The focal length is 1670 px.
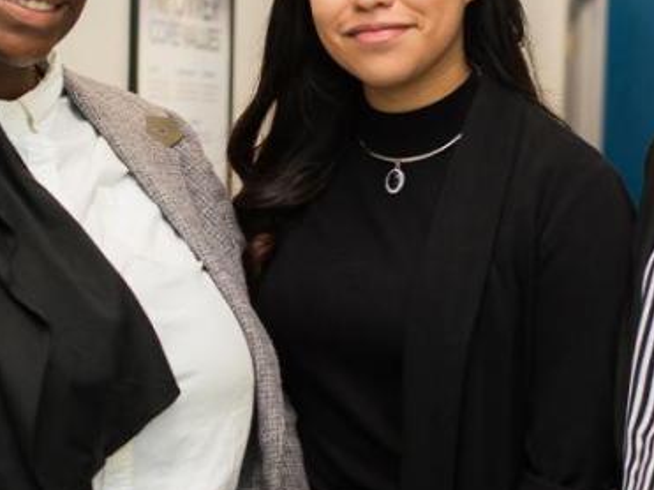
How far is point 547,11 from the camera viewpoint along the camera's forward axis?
6.19m

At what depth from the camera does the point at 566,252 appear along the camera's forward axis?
1507 mm

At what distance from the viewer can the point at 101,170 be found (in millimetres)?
1441

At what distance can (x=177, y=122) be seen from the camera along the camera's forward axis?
1.59m

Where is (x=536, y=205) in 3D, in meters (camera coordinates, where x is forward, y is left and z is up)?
(1.52, -0.19, 0.04)

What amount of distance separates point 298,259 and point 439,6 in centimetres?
27

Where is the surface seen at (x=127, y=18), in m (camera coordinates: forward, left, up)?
(2.74, 0.33, 0.37)

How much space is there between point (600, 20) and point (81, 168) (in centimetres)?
619

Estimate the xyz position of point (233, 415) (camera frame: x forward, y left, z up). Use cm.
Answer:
(142, 8, -15)

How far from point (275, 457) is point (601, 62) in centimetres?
618

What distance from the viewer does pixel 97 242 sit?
1391 mm

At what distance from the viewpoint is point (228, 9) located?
10.4 feet

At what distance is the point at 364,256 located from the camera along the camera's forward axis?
5.18 ft

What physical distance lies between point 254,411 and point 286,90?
0.39 metres

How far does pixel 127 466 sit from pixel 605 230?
0.49 m

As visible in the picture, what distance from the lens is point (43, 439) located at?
4.05 ft

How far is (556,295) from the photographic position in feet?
4.95

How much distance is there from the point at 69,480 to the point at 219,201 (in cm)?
42
